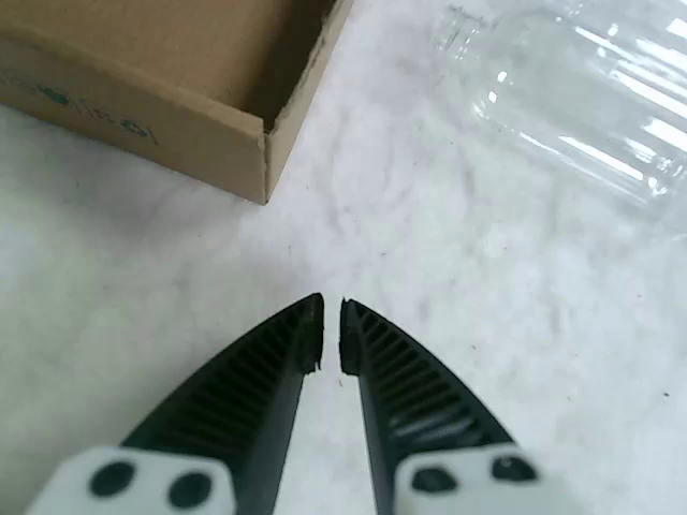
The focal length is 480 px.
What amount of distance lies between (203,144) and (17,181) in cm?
8.2

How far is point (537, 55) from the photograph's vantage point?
224 millimetres

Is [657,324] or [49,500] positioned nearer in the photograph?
[49,500]

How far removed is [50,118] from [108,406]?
10.1cm

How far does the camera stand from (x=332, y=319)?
17.4 cm

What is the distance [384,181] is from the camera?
0.633 feet

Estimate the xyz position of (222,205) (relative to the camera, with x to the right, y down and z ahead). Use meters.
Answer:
(-0.049, -0.019, 0.179)

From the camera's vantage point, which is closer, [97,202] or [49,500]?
[49,500]

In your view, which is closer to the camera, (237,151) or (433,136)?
(237,151)

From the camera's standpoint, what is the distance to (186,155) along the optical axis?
0.501ft

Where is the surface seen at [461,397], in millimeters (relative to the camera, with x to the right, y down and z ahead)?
(21, 28, 96)

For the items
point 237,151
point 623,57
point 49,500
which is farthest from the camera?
point 623,57

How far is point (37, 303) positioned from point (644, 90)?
0.268m

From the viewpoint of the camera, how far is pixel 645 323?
0.635 ft

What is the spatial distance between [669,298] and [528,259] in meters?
0.062

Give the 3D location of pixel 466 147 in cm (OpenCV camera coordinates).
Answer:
(4.7, -4.6, 20.3)

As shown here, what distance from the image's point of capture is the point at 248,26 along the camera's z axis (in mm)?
205

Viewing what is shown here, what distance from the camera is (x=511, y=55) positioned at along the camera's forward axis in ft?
0.726

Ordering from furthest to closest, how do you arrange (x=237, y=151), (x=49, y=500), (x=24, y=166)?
(x=24, y=166) → (x=237, y=151) → (x=49, y=500)

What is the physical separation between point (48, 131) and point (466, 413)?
0.174m

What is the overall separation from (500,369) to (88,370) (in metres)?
0.141

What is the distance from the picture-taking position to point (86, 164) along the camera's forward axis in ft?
0.577

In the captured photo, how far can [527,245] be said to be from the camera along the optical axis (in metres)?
0.195
